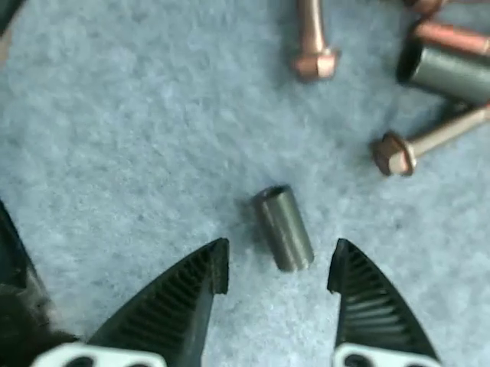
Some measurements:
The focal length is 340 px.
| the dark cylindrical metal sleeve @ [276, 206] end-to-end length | 37 mm. |
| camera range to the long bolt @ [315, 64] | 127 mm. |
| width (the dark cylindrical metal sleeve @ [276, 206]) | 17 mm. |
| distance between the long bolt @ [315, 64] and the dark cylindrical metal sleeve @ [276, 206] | 56 mm. |
